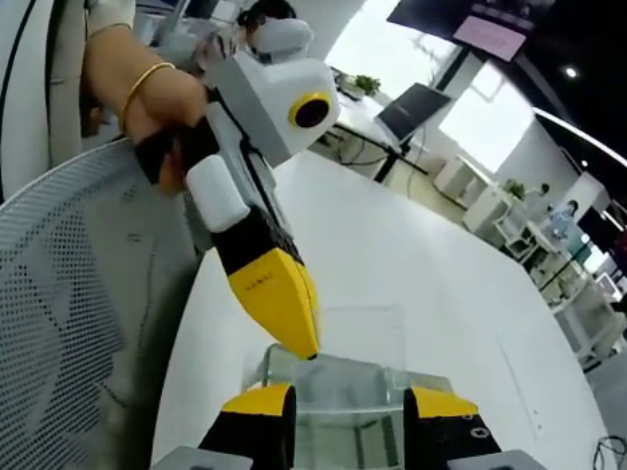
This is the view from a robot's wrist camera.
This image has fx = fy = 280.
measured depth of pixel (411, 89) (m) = 0.949
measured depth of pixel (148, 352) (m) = 0.216
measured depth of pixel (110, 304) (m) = 0.186
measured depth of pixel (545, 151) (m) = 4.217
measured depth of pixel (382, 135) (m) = 0.868
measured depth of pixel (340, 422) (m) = 0.230
